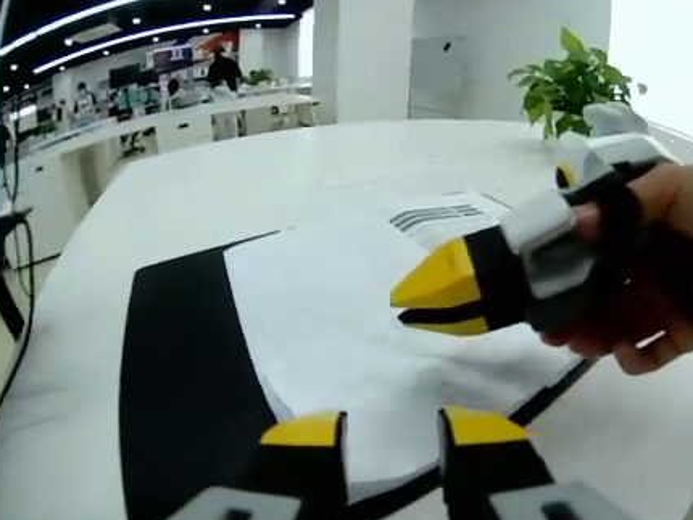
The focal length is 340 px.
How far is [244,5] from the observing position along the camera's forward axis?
5047 millimetres

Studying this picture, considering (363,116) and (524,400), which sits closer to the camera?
(524,400)

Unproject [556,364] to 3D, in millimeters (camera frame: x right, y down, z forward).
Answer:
(142, 74, 192)

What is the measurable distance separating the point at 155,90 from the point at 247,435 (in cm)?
553.8

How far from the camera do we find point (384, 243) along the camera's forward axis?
349 mm

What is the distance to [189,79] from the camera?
380.6 cm

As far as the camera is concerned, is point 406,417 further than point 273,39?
No

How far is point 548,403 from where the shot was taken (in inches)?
6.93

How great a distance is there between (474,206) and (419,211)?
8.6 centimetres

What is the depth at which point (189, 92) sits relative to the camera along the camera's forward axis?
326.4 centimetres

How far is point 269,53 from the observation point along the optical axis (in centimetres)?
597.2

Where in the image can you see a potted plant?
(569, 89)

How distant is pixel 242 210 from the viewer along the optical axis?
1.531 feet

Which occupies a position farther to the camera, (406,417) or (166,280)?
(166,280)

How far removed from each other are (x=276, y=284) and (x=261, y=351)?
8.3cm

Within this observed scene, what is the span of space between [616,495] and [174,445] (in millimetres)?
262

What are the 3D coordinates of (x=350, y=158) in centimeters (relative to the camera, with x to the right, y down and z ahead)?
(0.5, -20.9, 67.9)

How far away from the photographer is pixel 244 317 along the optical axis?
269mm
